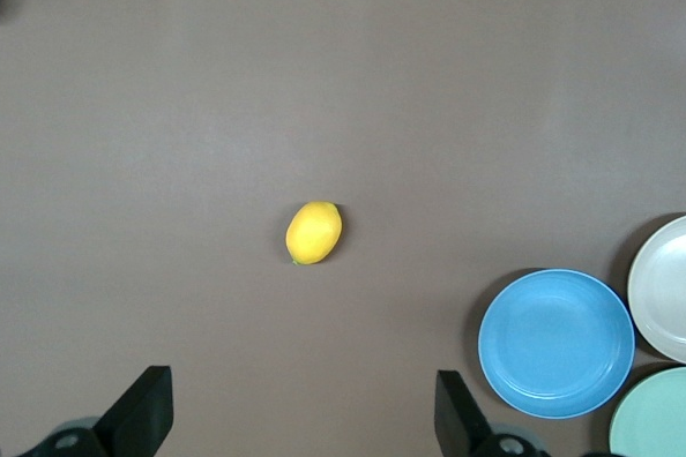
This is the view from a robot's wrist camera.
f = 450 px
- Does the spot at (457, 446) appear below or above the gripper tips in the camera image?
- below
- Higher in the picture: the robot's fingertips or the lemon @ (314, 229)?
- the lemon @ (314, 229)
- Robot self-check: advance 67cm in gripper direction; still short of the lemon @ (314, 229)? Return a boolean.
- false
